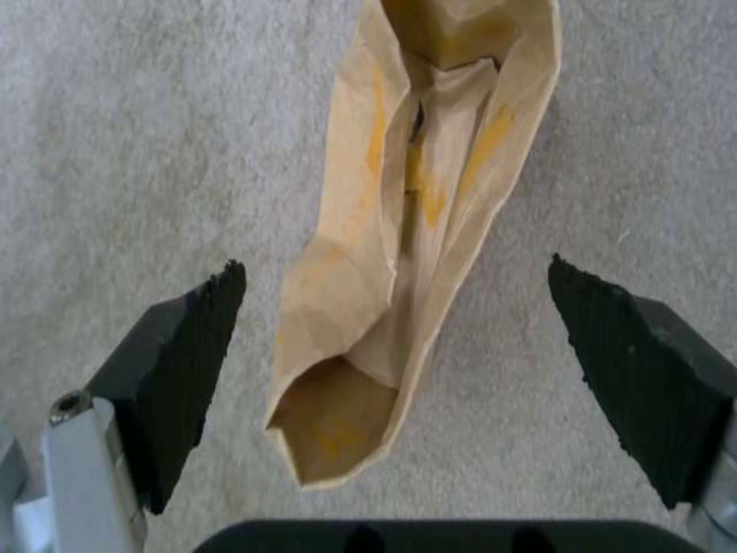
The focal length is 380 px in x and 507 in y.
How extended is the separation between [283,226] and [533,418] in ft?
0.542

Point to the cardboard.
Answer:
(400, 253)

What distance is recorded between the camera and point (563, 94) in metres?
0.179

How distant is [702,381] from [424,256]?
0.435ft

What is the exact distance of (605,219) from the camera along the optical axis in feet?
0.584

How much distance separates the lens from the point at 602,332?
0.098 m

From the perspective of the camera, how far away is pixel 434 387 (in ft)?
0.661

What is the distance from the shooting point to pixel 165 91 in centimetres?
26.6

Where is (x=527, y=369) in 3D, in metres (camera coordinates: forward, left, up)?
(0.189, -0.079, -0.036)

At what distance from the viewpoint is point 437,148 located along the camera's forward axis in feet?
0.645

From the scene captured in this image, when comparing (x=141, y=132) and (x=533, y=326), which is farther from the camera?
(x=141, y=132)

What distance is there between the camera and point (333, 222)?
201 millimetres

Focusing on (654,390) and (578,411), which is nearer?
(654,390)

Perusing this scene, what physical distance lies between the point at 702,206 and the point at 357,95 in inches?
6.33

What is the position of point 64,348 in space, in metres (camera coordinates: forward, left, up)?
(0.310, 0.259, -0.046)

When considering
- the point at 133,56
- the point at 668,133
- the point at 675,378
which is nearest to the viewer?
the point at 675,378

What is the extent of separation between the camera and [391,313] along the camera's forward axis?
0.198 meters

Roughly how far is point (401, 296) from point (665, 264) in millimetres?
123
